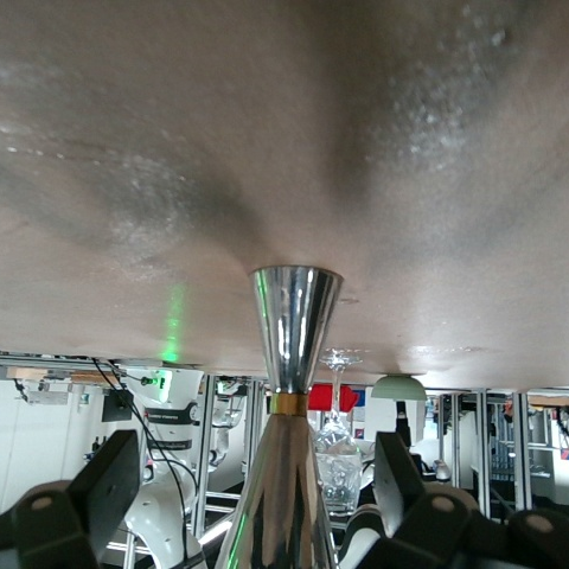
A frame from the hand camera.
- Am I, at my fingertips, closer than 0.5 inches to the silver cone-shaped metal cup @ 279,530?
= no
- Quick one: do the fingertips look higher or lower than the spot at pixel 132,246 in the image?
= lower
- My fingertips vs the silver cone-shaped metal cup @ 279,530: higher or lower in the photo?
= higher
